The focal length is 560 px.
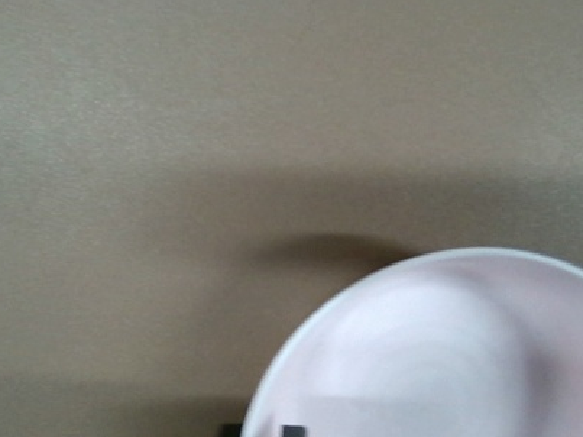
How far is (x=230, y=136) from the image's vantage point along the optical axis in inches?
6.76

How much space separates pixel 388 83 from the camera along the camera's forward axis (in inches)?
6.81

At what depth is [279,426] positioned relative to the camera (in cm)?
16.3

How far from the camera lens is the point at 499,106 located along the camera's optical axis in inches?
6.89

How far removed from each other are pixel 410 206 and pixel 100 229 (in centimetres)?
9.5

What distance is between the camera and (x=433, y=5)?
0.565 feet

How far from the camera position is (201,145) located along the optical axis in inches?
6.75

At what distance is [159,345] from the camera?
0.572ft

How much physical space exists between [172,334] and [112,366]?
0.022 meters

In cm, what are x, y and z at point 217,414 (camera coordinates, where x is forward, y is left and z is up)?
(17.7, 2.4, -6.4)

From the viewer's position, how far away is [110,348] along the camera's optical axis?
174 mm

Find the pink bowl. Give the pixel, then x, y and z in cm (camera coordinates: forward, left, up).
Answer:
(482, 408), at (17.8, -6.3, -6.2)

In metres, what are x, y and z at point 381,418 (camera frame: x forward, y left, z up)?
(0.178, -0.029, -0.066)

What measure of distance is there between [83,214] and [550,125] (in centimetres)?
14.6

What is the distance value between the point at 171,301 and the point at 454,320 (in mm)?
89
